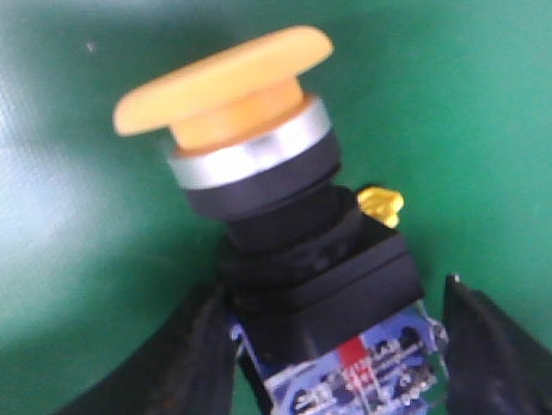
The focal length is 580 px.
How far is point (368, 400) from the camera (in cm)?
11.5
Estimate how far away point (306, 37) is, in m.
0.093
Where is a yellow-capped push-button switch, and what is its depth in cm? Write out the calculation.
Pixel: (231, 97)
Edge pixels: (211, 57), (245, 140)
Apparent size = √((245 − 211)² + (140 − 57)²) = 90 px
Physical size ≈ 1.4 cm
Depth = focal length × physical size / apparent size = 580 × 1.4 / 90 = 9.0 cm
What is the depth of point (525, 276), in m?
0.136
